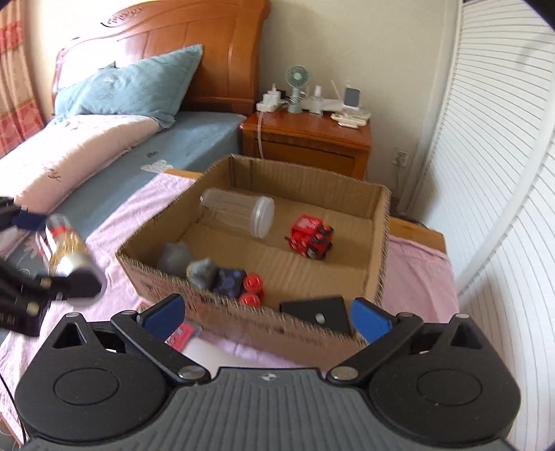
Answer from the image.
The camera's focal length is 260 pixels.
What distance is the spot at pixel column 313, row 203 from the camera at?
39.3 cm
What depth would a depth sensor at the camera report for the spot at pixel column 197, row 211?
35.3 cm
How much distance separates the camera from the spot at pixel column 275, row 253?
31.3 cm
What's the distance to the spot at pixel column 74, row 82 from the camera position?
117.2 cm
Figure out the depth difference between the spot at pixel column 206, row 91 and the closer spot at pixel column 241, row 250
68.7 cm
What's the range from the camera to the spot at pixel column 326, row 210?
38.8 cm
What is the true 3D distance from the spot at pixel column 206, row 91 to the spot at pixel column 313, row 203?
92.8 cm
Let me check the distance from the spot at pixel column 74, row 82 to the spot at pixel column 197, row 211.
183.9 cm
